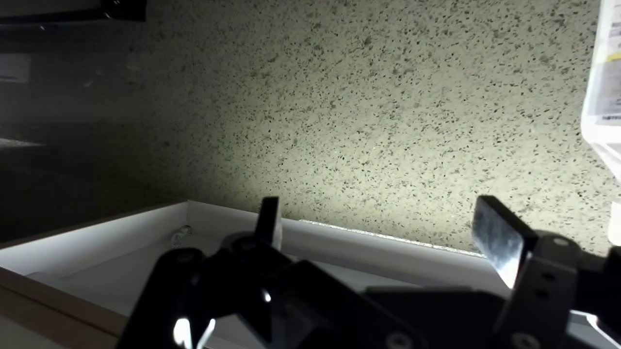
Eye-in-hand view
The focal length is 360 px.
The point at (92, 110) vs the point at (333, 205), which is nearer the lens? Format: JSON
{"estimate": "point at (333, 205)"}
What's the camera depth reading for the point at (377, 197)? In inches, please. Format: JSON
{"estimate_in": 16.9}
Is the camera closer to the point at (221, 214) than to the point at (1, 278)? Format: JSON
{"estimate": false}
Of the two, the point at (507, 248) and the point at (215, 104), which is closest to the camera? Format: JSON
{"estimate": "point at (507, 248)"}
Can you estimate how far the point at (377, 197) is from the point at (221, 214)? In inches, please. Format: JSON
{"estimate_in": 9.1}
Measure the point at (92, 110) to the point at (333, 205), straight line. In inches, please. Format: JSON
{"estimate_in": 18.2}
